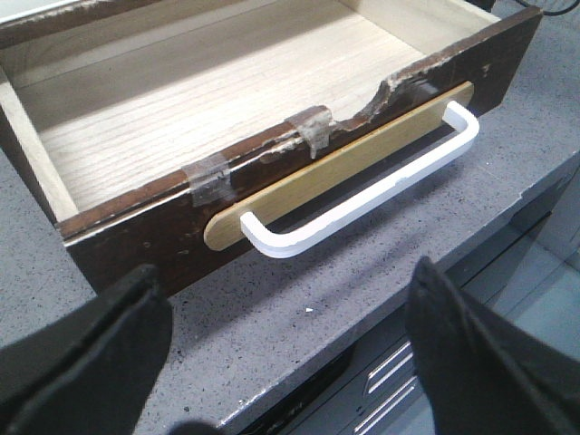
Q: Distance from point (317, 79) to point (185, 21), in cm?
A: It's about 13.5 centimeters.
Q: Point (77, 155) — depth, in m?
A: Somewhere near 0.300 meters.
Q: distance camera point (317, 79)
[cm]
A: Maybe 34.9 centimeters.
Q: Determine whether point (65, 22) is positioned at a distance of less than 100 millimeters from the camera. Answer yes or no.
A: no
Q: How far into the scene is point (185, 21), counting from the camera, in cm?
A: 39.0 centimeters from the camera.
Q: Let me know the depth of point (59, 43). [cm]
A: The depth is 34.2 centimeters.
